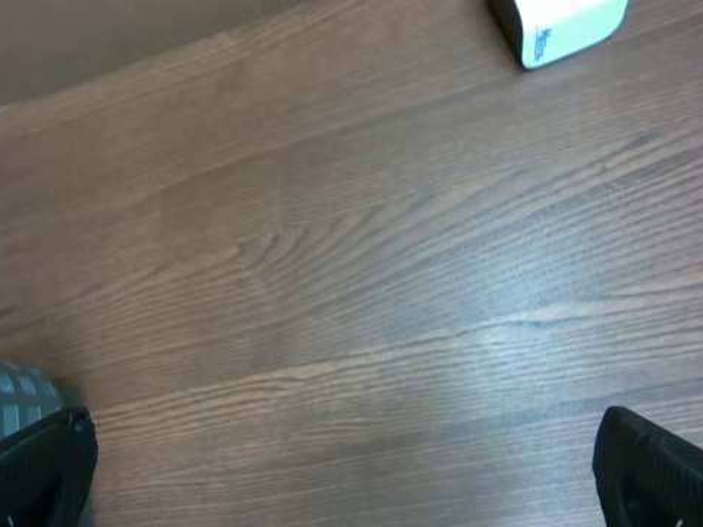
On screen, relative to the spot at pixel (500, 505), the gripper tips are higher.
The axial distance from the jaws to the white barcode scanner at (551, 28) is 14.4 in.
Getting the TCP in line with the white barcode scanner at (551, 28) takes 6.9 in right and 3.0 in up.
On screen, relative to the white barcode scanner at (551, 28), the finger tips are lower.
